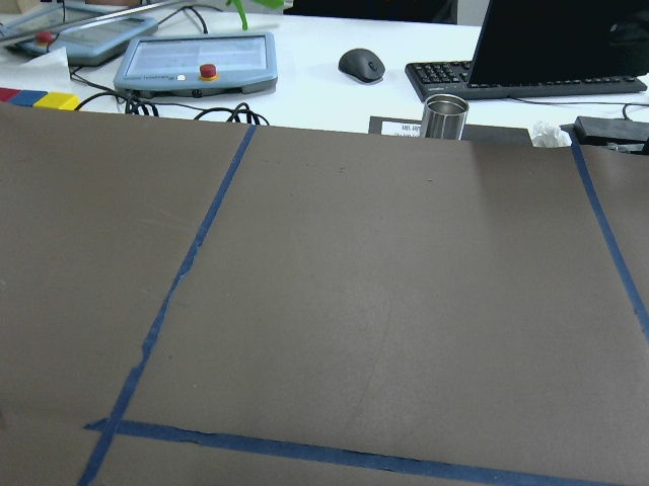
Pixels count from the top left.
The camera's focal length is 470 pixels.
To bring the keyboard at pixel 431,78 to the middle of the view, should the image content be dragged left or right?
left
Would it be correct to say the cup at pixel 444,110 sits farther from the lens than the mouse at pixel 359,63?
no
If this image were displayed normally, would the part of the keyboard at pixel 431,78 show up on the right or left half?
right
